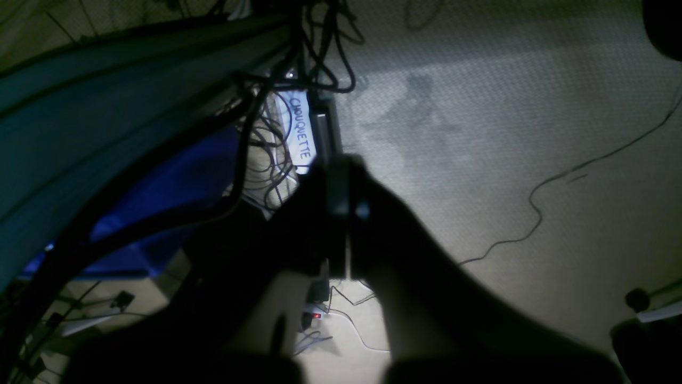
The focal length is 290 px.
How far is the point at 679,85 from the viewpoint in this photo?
423 millimetres
